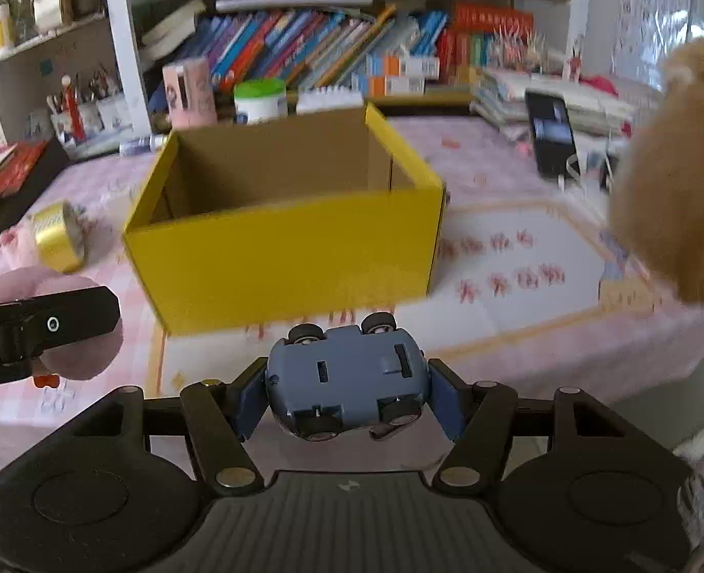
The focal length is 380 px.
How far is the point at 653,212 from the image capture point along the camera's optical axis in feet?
1.15

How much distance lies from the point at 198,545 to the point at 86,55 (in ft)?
3.78

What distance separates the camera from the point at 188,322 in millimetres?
308

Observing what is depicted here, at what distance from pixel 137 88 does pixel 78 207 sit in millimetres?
269

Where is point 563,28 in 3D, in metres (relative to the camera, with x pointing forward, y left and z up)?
(0.637, -0.497, 0.594)

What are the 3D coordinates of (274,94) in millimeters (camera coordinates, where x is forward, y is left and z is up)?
(575, 130, 322)

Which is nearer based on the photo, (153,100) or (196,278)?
(196,278)

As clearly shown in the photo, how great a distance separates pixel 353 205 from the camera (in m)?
0.27

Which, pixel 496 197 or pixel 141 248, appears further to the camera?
pixel 496 197

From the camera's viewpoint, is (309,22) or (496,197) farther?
(309,22)

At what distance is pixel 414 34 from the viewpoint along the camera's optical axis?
686 mm

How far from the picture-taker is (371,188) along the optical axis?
1.588 feet

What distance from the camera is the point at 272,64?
68.1cm

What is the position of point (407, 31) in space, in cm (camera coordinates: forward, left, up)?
(68.0, -12.2, 54.1)

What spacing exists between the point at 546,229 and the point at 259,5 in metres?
0.64

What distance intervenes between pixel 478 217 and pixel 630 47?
1.24 metres

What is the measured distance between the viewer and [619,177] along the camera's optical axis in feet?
1.35

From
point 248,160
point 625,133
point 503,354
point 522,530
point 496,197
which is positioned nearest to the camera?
point 522,530

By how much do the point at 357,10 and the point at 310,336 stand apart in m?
0.76

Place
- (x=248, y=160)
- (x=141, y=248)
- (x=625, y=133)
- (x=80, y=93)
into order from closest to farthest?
(x=141, y=248), (x=248, y=160), (x=625, y=133), (x=80, y=93)

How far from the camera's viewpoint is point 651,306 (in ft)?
1.12

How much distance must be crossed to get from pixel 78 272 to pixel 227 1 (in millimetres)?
549

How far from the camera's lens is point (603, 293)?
0.36 meters
